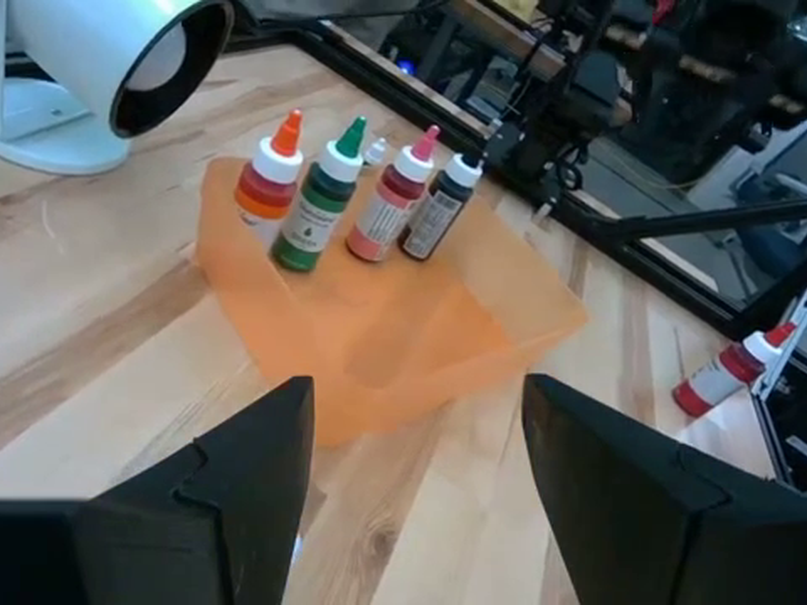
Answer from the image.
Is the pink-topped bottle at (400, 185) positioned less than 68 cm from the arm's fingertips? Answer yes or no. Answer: Yes.
